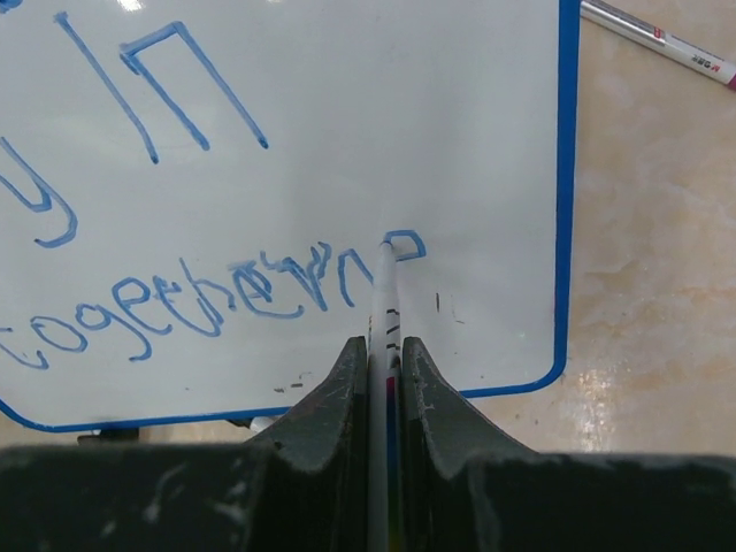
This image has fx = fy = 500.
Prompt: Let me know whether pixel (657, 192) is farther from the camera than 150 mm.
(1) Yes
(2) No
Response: (1)

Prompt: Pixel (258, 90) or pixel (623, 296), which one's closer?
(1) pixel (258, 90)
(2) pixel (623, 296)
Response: (1)

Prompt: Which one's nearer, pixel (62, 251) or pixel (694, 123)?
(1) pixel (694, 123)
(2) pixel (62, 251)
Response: (2)

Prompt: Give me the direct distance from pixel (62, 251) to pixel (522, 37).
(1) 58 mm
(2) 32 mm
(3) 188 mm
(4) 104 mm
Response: (3)

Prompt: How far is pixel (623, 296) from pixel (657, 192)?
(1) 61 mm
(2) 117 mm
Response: (1)

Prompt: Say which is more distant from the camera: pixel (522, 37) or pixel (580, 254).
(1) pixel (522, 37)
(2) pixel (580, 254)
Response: (2)

